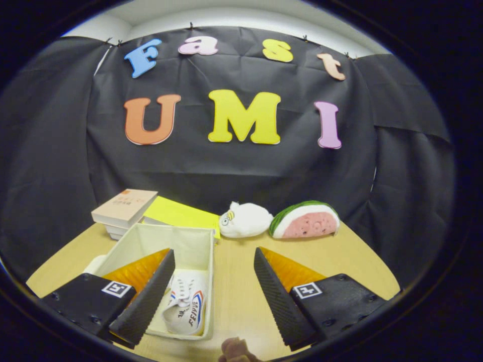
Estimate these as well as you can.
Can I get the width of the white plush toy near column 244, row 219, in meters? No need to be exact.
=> 0.19 m
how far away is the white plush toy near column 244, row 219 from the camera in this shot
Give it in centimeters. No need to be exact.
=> 51 cm
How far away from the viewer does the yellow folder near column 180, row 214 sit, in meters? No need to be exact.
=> 0.54 m
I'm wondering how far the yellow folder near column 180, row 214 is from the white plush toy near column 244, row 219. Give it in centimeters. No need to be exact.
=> 22 cm
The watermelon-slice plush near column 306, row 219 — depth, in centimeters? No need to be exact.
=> 49 cm
